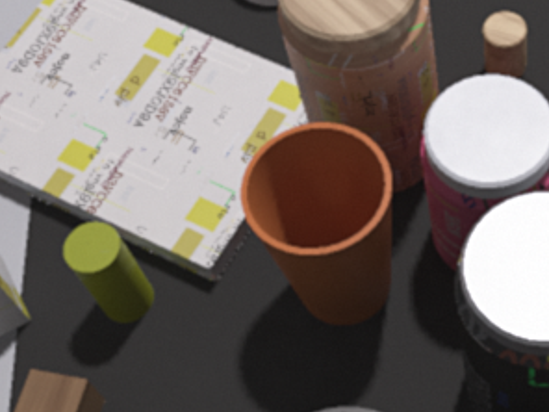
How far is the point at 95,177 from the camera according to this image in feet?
2.41

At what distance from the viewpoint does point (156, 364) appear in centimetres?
68.9

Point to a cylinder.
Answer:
[505,45]

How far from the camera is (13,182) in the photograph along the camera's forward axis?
2.499 ft

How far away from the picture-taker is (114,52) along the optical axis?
0.78 metres

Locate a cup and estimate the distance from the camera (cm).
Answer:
[319, 210], 67.1 cm

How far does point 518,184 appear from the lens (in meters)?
0.58

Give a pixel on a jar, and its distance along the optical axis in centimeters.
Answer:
(362, 41), 58.8 centimeters
